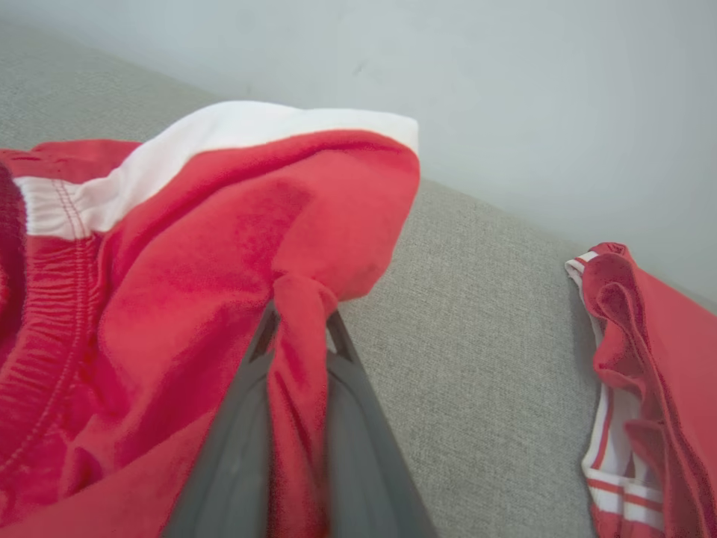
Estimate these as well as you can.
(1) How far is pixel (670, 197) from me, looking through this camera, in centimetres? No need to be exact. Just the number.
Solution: 41
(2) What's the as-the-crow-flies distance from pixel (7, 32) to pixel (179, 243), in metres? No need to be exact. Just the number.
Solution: 0.33
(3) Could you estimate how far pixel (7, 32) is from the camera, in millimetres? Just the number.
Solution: 268
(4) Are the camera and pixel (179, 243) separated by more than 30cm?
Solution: no
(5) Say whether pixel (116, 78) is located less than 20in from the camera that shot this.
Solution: yes
